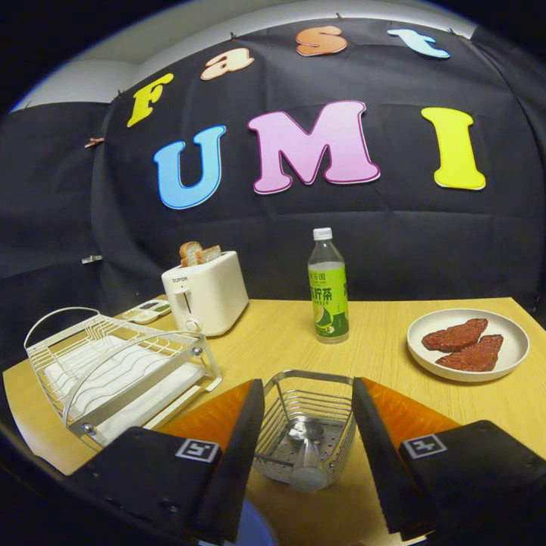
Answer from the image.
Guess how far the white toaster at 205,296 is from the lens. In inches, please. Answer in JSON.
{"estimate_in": 18}

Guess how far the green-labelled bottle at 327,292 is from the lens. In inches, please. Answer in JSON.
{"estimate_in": 15}

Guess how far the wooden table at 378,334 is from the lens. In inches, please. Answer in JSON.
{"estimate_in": 17}

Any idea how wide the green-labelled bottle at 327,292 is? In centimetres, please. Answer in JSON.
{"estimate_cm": 6}

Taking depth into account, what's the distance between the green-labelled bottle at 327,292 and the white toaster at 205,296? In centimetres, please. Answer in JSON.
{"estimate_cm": 24}

